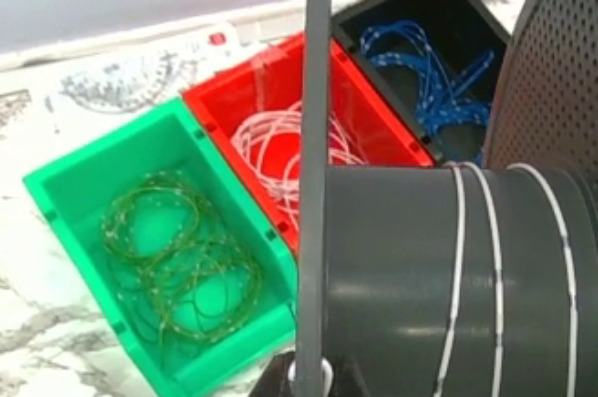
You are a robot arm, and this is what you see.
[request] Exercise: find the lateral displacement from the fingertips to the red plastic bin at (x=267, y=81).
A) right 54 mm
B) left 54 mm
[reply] B
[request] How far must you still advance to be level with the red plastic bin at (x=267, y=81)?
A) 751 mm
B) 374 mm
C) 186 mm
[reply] B
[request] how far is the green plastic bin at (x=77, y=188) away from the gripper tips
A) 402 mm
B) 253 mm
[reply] A
